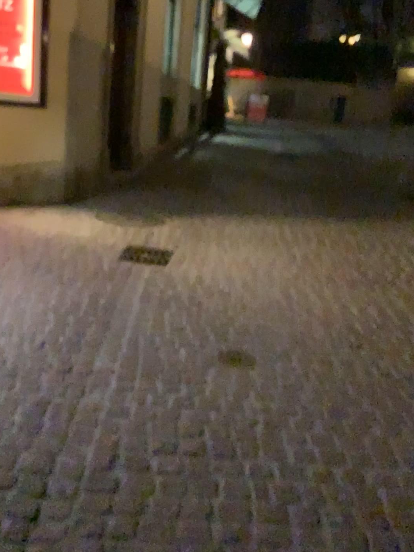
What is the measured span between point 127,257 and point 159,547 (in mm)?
3065

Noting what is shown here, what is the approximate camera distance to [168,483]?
2.17 m

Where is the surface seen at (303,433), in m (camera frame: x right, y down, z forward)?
(0.37, 0.61, 2.53)

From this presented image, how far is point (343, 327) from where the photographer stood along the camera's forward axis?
12.2 ft

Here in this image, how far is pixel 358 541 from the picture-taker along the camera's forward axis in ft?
6.45

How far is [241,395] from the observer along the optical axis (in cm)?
280

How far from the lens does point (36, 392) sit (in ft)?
8.68

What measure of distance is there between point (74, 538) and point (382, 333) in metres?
2.28

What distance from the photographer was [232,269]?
4701mm

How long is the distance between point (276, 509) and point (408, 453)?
0.66 metres

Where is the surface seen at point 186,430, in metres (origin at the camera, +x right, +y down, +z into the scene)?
(-0.08, 0.59, 2.49)

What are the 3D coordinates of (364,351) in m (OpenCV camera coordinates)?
(0.83, 0.39, 3.39)

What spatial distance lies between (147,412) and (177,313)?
1211 millimetres

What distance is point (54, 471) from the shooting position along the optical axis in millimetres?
2165

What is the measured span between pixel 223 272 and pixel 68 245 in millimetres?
1245

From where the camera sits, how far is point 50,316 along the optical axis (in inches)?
137

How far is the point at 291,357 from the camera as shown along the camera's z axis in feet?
10.7
